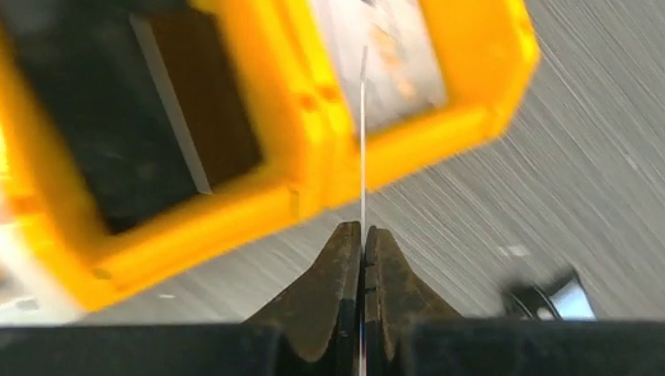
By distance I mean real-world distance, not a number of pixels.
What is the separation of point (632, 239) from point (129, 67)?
1.180 feet

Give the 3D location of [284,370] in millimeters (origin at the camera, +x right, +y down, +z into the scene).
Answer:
(-4, 15, 45)

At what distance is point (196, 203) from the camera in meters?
0.266

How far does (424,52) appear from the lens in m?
0.323

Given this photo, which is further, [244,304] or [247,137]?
[244,304]

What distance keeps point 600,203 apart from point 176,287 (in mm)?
294

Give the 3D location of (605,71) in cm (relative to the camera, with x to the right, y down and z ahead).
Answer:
(19.8, -8.4, 38.2)

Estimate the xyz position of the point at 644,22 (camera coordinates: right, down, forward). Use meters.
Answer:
(0.234, -0.124, 0.391)

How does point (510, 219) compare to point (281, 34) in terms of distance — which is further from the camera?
point (510, 219)

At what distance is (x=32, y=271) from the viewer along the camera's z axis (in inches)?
8.46

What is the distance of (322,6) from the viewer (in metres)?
0.304

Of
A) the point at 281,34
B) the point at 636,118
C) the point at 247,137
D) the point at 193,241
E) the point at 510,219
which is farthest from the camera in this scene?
the point at 636,118

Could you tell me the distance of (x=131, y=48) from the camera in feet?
0.857

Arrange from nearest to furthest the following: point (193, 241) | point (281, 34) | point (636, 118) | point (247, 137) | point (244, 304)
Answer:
point (281, 34) < point (193, 241) < point (247, 137) < point (244, 304) < point (636, 118)

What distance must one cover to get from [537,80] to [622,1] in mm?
99

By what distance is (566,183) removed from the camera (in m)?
0.375

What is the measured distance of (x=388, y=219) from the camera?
0.333 metres

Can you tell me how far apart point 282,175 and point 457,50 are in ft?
0.411

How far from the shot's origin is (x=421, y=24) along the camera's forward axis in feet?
1.057

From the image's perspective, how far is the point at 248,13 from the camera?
23.7 centimetres

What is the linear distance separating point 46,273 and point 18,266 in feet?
0.034

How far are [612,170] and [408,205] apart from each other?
6.59 inches

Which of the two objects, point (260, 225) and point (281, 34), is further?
point (260, 225)
